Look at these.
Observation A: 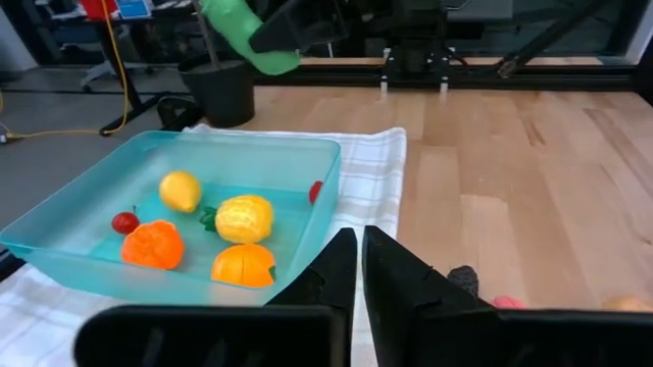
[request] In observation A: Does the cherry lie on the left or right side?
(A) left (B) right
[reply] (A)
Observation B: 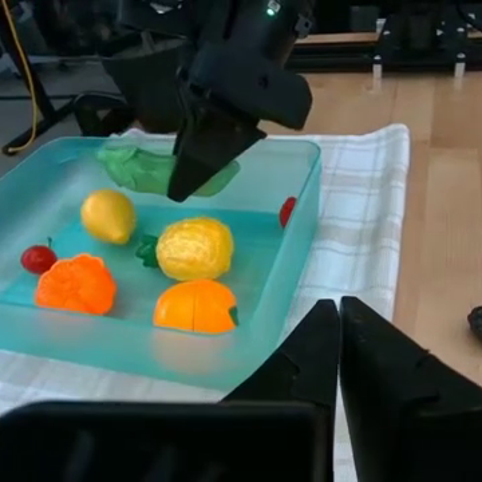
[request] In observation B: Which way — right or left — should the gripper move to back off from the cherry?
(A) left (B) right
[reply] (B)
